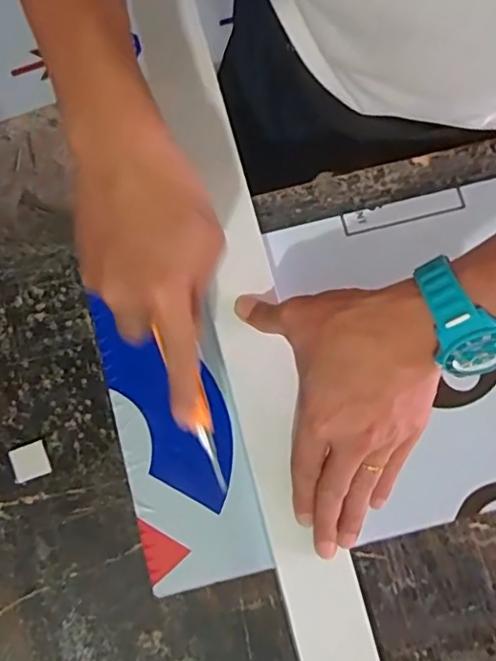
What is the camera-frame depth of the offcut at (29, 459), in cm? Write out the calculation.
Edge pixels: (12, 469), (48, 456)
Physical span across the line of sight: about 2.9 cm
Span in pixels = sqrt((48 - 12)^2 + (469 - 456)^2) = 38 px
Focal length: about 570 px
Distance from the camera = focal length * physical span / span in pixels = 570 * 2.9 / 38 = 43.5 cm
